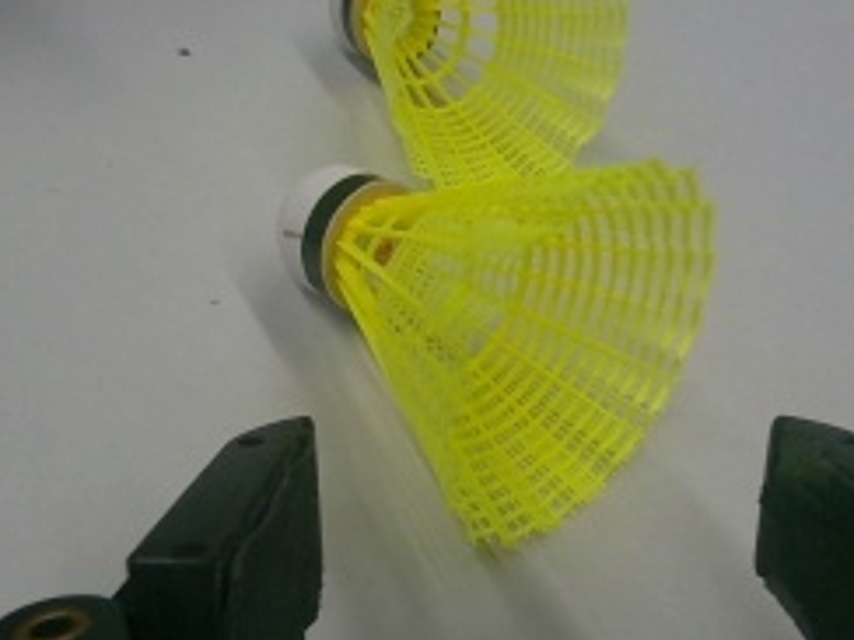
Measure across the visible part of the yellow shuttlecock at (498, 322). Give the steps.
Real size ≈ 6.1 cm
Opposite edges: (496, 183), (503, 543)
Size in the image = √((503 − 496)² + (543 − 183)²) = 360 px
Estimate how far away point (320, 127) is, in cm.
19.5
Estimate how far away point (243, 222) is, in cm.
17.2
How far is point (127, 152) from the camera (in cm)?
17.9
